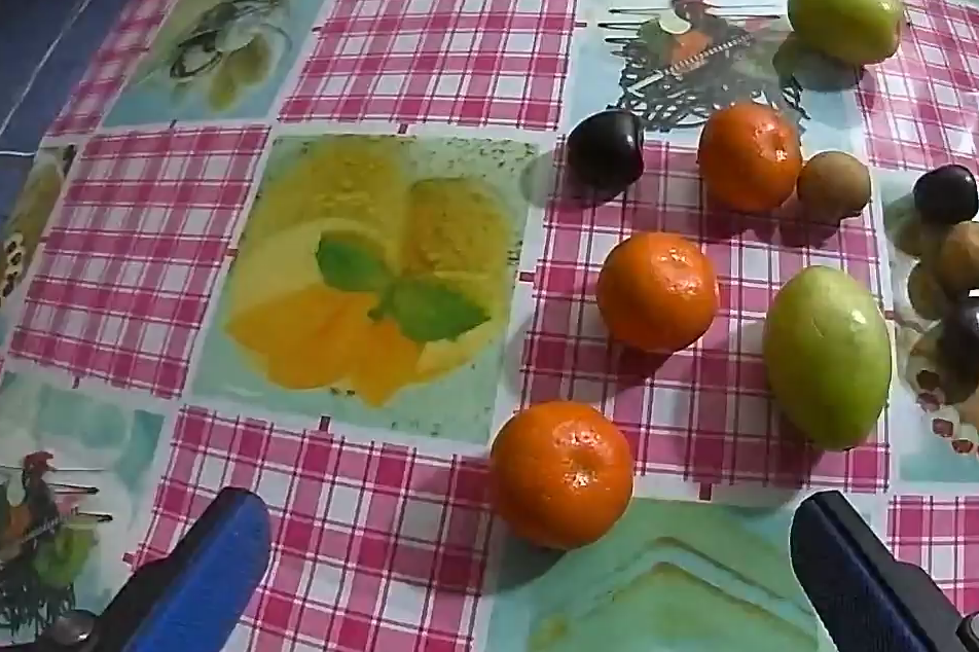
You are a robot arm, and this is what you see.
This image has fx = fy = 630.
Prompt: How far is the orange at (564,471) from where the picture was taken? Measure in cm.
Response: 15.2 cm.

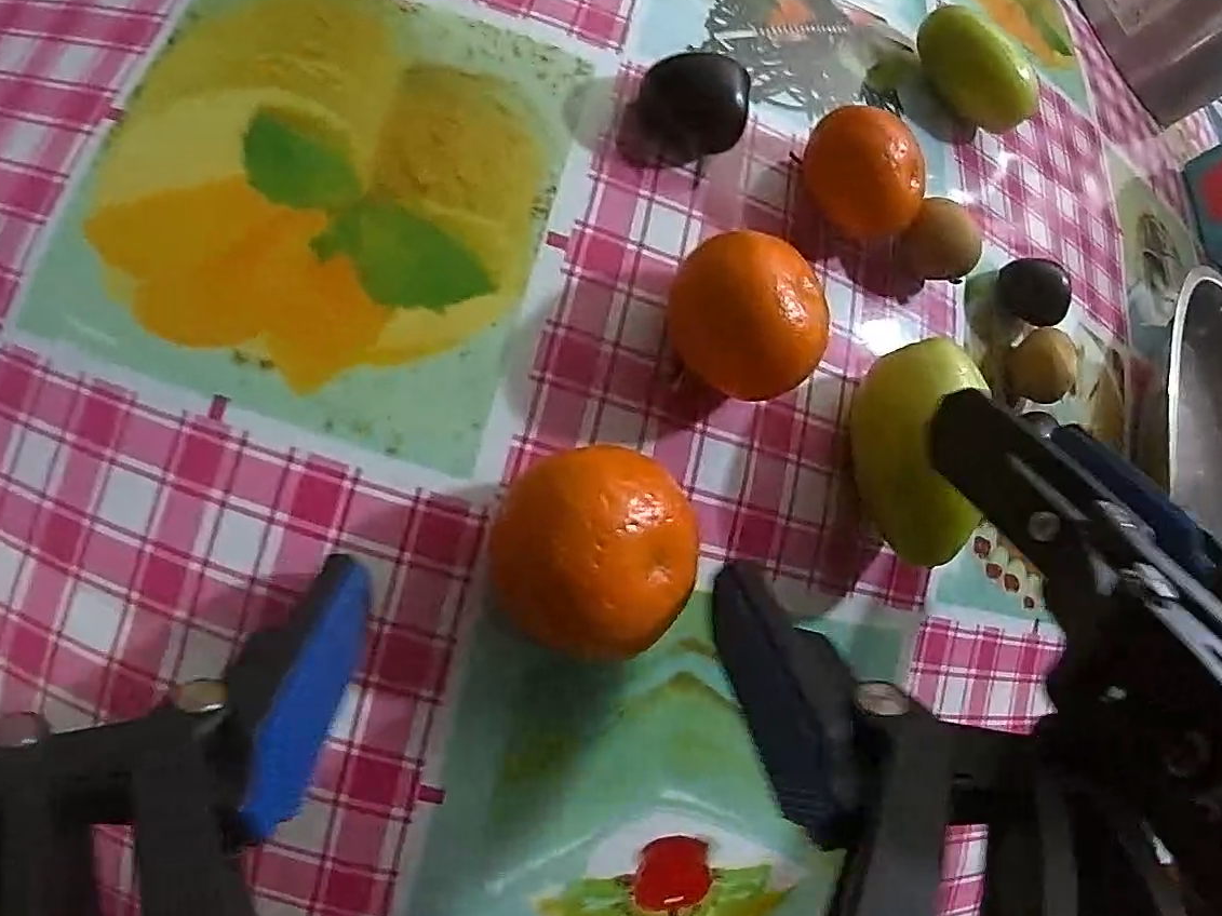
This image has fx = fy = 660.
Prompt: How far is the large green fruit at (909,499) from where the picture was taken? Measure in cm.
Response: 12.6 cm.

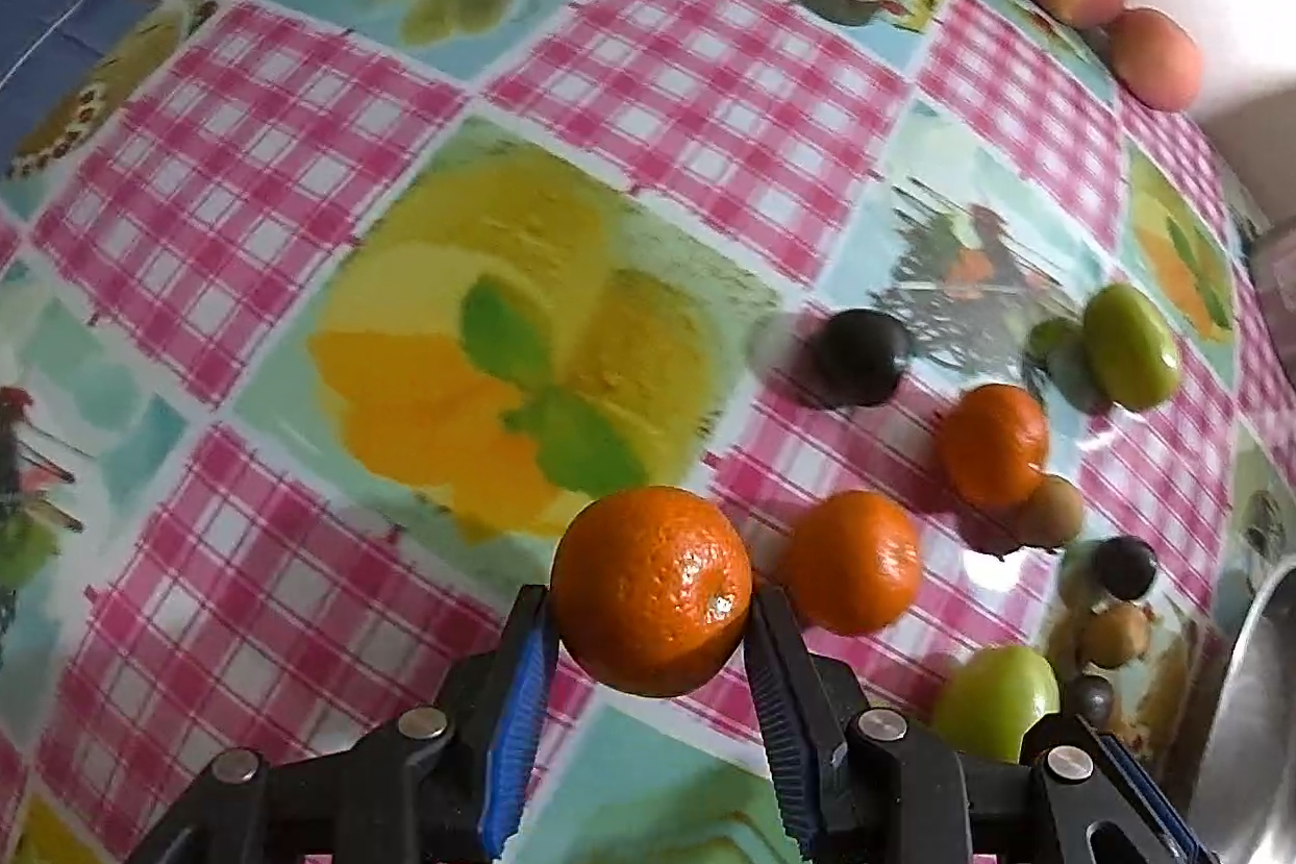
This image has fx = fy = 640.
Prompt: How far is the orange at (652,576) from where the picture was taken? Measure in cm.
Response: 10.4 cm.

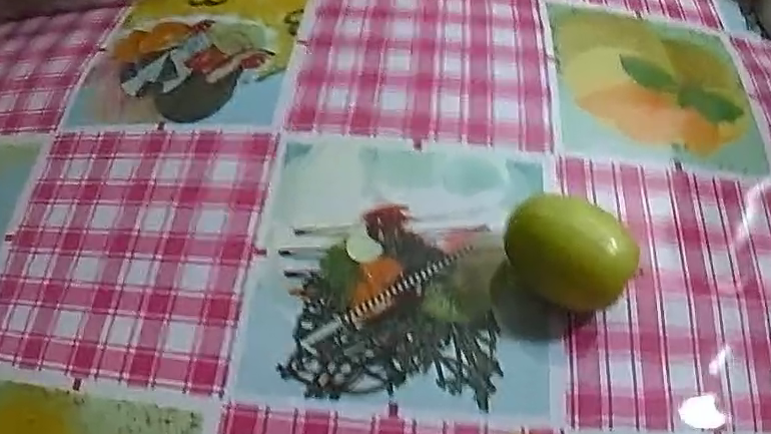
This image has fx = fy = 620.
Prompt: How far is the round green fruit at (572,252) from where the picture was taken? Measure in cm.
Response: 20.2 cm.

